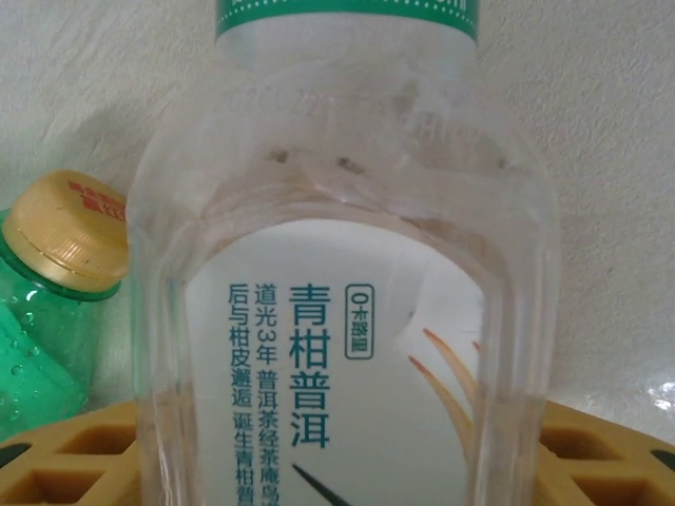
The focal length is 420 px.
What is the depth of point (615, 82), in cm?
8.5
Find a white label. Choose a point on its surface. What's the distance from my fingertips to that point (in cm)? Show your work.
Where the fingertips would meet: at (338, 400), depth: about 9.4 cm
White label: at (322, 410), depth: about 5.3 cm
Ahead = object depth - fingertip depth = 5.3 - 9.4 = -4.1 cm
Right of the fingertips: about -0.2 cm
Down from the fingertips: about -1.3 cm
Total distance = sqrt(ahead^2 + right^2 + down^2) = sqrt((-4.1)^2 + (-0.2)^2 + (-1.3)^2) = 4.3 cm
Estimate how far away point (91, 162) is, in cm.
12.0
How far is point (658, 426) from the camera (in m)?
0.09
